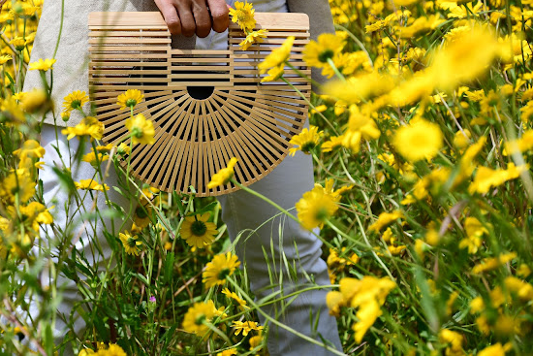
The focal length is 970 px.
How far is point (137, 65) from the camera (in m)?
1.174
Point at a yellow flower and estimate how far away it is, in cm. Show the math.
Location: (363, 300)
Opposite edges: (355, 340), (372, 276)
Apparent size = sqrt((372 - 355)**2 + (340 - 276)**2) = 66 px
Actual size ~ 5.9 cm
Depth = focal length * actual size / apparent size = 970 * 5.9 / 66 = 86.7 cm
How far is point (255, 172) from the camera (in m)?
1.197
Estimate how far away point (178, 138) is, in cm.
118.6
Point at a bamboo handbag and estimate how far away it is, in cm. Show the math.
Location: (199, 99)
Opposite edges: (90, 74), (303, 122)
Apparent size = sqrt((303 - 90)**2 + (122 - 74)**2) = 218 px
Actual size ~ 27.0 cm
Depth = focal length * actual size / apparent size = 970 * 27.0 / 218 = 120.1 cm
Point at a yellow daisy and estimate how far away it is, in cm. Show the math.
Location: (419, 141)
Opposite edges: (393, 145), (442, 136)
Apparent size = sqrt((442 - 393)**2 + (145 - 136)**2) = 50 px
Actual size ~ 4.4 cm
Depth = focal length * actual size / apparent size = 970 * 4.4 / 50 = 85.4 cm
